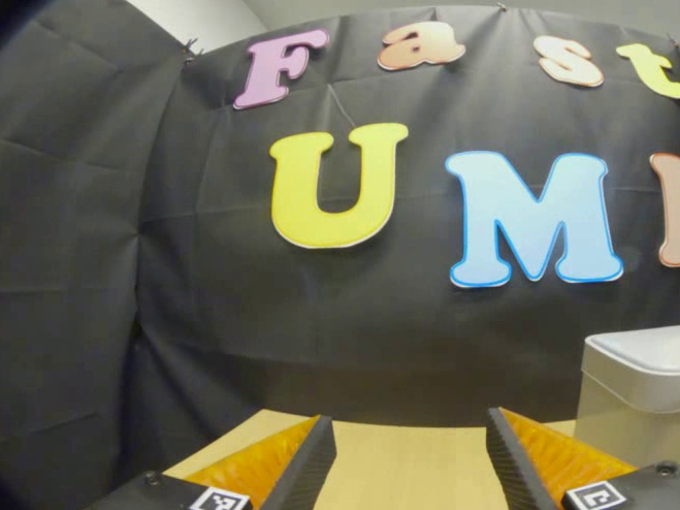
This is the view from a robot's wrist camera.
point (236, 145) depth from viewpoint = 880 millimetres
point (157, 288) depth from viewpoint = 898 millimetres
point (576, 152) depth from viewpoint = 597 millimetres
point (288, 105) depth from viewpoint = 852 millimetres
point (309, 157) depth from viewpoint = 793 millimetres
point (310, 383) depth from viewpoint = 745 millimetres
